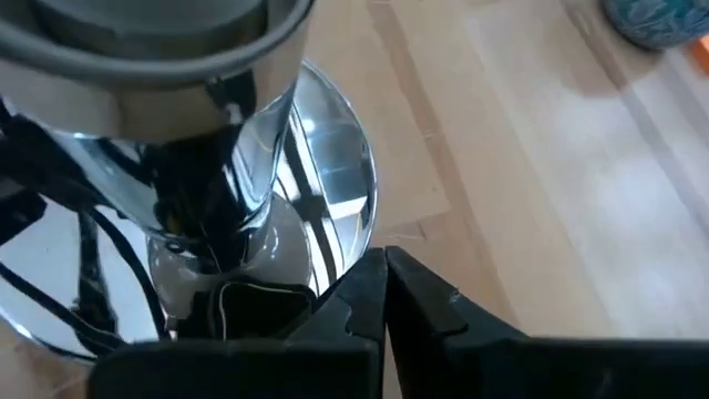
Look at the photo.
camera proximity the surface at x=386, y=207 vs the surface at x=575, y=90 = surface at x=386, y=207
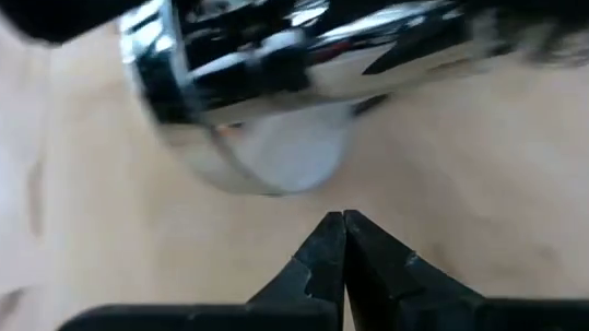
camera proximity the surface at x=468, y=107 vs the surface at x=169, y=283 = surface at x=169, y=283
